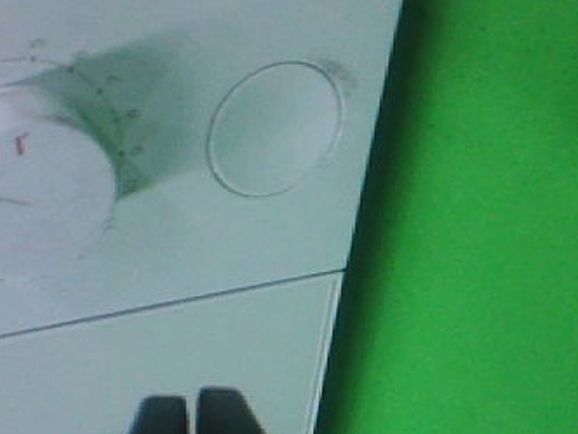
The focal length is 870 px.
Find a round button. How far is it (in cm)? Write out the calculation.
Position in the image: (275, 128)
Edge pixels: (221, 181), (326, 75)
Apparent span = √((326 − 221)² + (181 − 75)²) = 149 px
True span ≈ 3.5 cm
Distance = focal length × true span ÷ apparent span = 870 × 3.5 ÷ 149 = 20.4 cm
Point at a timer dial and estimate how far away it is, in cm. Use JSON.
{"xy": [25, 180], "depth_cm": 17.2}
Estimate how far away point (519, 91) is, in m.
0.190
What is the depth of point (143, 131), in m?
0.193
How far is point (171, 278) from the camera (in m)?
0.218
